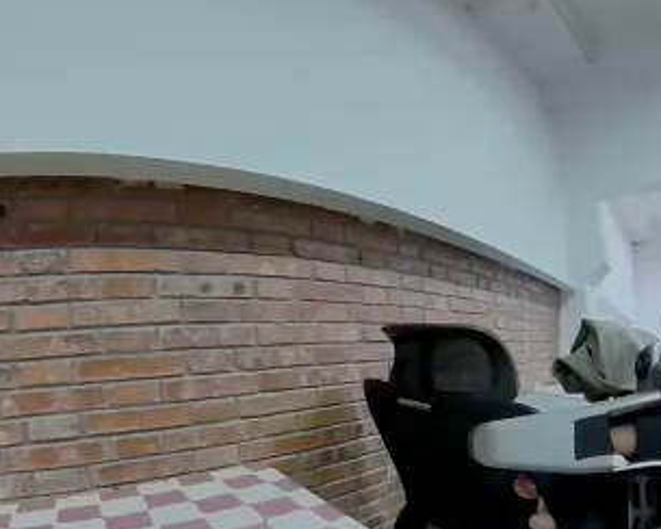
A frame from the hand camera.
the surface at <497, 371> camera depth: 24in
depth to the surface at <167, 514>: 16in
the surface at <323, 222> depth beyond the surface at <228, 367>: 11in
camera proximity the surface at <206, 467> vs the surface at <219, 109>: the surface at <206, 467>
